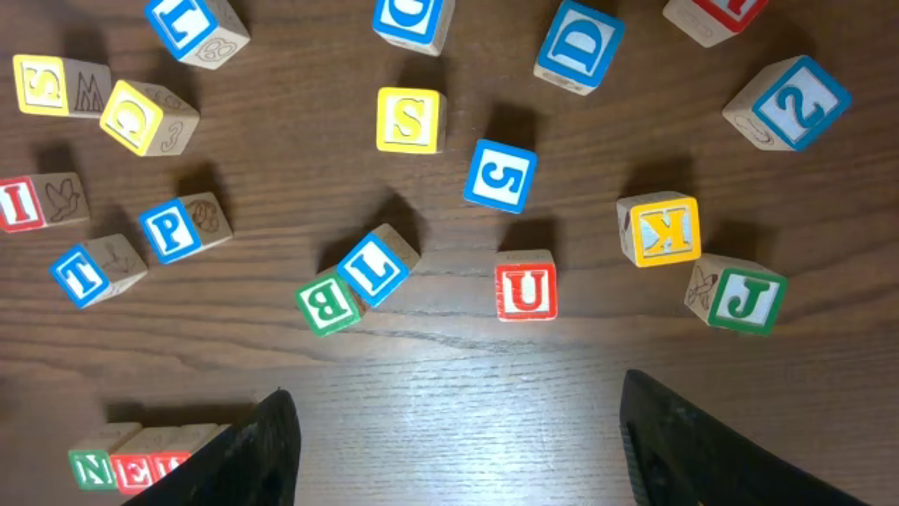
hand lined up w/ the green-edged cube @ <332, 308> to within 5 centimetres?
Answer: no
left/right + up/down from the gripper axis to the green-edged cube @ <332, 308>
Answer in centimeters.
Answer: left 6.2, down 6.0
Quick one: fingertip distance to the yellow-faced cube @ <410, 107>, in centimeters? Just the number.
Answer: 16.2
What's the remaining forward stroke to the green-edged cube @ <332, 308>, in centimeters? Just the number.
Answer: 14.0
